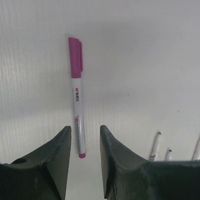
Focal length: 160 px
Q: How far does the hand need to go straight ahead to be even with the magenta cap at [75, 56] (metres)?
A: 0.066 metres.
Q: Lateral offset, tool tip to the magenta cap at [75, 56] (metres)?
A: Left by 0.011 metres.
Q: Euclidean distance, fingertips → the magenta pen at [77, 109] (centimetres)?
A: 4.4 centimetres.
